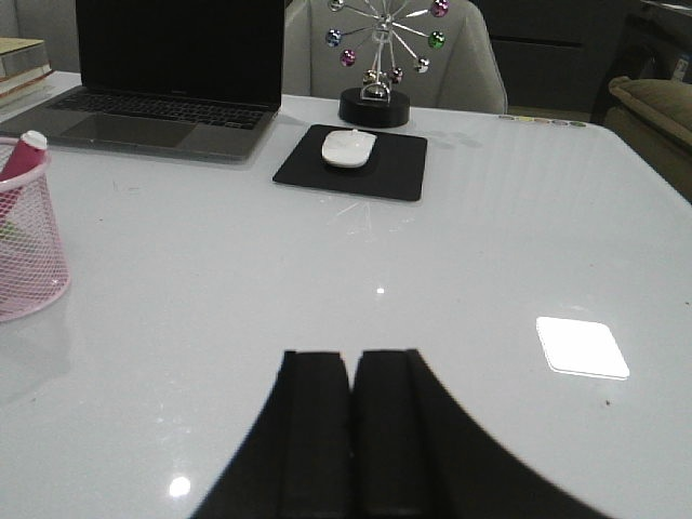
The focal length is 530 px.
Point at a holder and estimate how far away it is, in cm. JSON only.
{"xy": [24, 243], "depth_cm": 35.0}
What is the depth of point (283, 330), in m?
0.37
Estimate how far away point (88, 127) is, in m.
0.66
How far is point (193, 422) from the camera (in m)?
0.30
